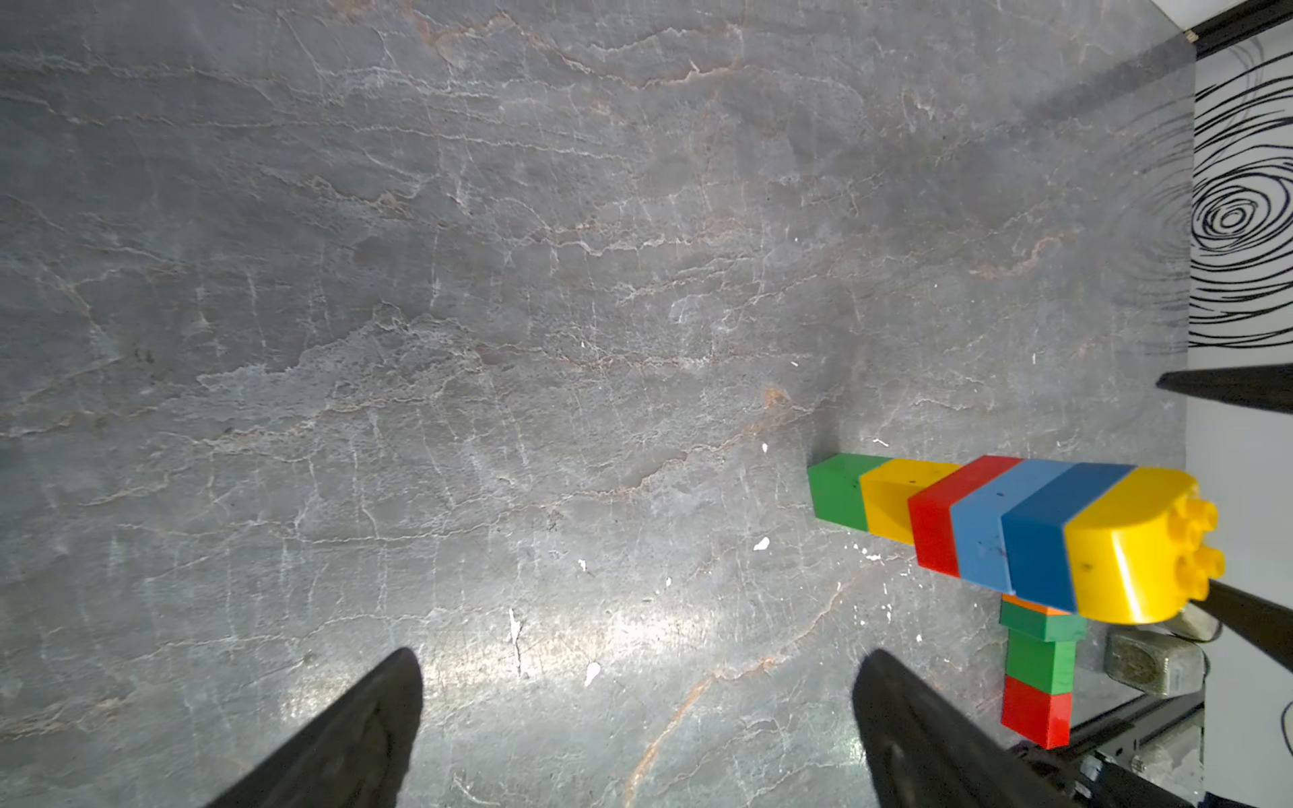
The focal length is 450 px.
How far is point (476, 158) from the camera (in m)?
0.200
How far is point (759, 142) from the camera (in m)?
0.266
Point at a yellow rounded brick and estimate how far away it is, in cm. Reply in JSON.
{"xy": [1142, 565], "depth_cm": 14.6}
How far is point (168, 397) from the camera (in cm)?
15.7
